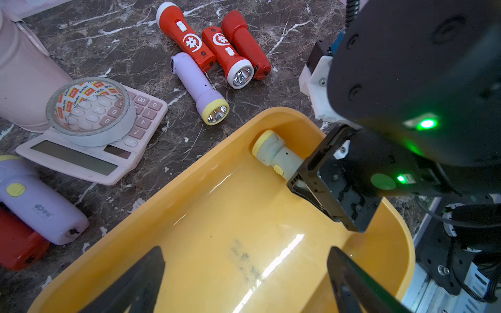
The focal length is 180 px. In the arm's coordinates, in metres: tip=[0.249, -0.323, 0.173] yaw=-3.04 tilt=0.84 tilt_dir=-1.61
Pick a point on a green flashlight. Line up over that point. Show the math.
Green flashlight: at (272, 153)
Where the gripper would land: (228, 237)
Offset right in the picture ~ 0.055 m
Offset up in the picture ~ 0.102 m
Picture right, in the arm's axes = (cos(yaw), sin(yaw)) = (cos(-3.04), sin(-3.04)) = (-0.995, -0.101)
Picture up, in the arm's axes = (-sin(yaw), cos(yaw)) = (0.101, -0.995)
Move = offset right * picture right + offset up * picture up = 0.055 * (-0.995, -0.101) + 0.102 * (0.101, -0.995) = (-0.044, -0.107) m
New position = tip + move = (0.249, -0.323) + (-0.044, -0.107) = (0.205, -0.430) m
Distance to move = sqrt((-0.044)**2 + (-0.107)**2) = 0.116 m
Already lined up (within 0.02 m)? 0.116 >= 0.02, so no
